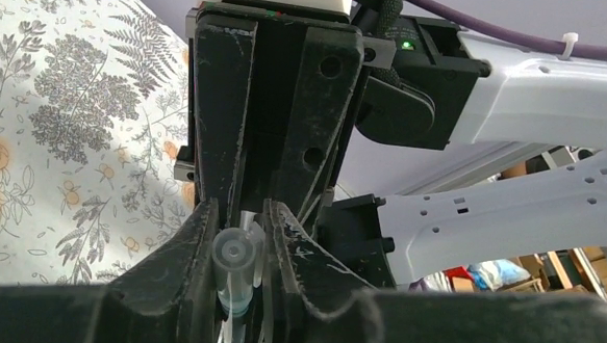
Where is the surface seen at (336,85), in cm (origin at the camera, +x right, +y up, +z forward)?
(1.1, 3.0, 15.7)

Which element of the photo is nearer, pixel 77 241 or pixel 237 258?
pixel 237 258

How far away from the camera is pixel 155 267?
8.5cm

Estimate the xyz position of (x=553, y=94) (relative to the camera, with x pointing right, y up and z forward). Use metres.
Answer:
(0.143, 0.045, 0.274)

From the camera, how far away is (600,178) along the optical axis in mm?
359

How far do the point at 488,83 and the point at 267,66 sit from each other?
151mm

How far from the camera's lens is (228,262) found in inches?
4.56

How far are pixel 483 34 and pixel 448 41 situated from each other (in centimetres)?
3.0

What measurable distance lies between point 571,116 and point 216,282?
257mm

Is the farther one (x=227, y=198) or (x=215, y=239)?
(x=227, y=198)

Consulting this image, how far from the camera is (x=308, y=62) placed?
0.502ft

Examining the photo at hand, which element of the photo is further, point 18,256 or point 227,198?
point 18,256

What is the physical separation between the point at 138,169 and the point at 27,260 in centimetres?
14.3

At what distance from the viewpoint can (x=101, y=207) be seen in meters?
0.354

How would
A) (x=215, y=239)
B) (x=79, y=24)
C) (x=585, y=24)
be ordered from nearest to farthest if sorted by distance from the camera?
(x=215, y=239) < (x=79, y=24) < (x=585, y=24)

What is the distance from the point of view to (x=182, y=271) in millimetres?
84

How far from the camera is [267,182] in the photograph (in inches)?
7.06

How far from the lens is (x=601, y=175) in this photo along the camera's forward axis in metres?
0.361

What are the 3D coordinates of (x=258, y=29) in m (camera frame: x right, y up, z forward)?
(-0.016, 0.051, 0.158)

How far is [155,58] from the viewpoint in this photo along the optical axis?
1.689 feet

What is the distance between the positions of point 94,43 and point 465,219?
15.43 inches

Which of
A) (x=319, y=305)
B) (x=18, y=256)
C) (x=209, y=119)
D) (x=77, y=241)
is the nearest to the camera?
(x=319, y=305)

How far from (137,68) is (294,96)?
0.380m
